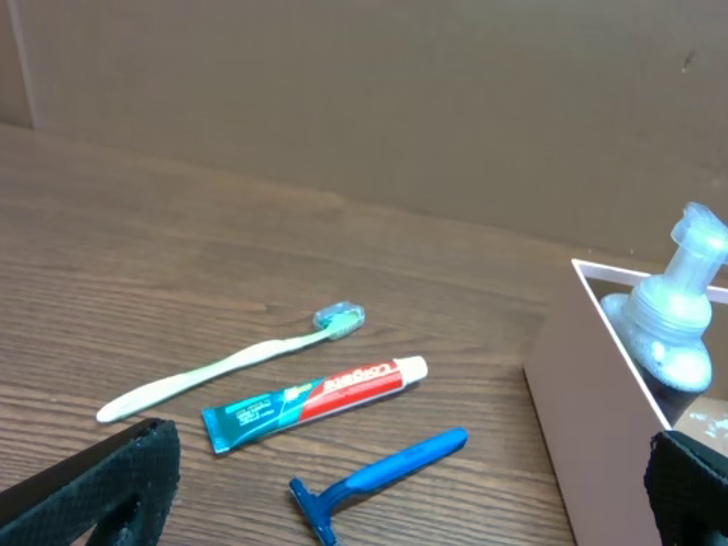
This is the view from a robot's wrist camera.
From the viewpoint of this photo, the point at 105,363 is 32.4 centimetres away.
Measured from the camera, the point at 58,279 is 38.6 centimetres away.
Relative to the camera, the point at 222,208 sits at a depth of 52.9 centimetres.
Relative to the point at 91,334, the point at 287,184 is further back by 26.7 centimetres.
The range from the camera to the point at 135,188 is 53.5 centimetres.
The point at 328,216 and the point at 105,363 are 29.0 centimetres apart.
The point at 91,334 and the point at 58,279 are 7.2 centimetres apart.
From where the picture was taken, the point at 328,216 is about 55.7 centimetres away.
